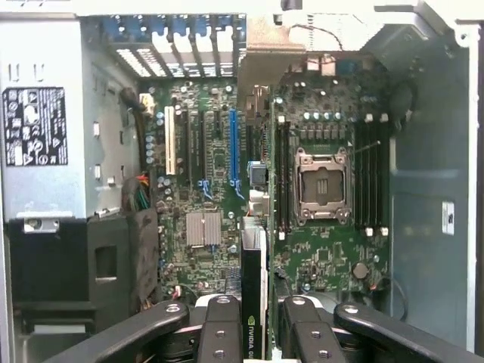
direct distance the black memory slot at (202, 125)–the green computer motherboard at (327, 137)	163 mm
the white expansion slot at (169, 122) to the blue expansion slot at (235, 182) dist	113 mm
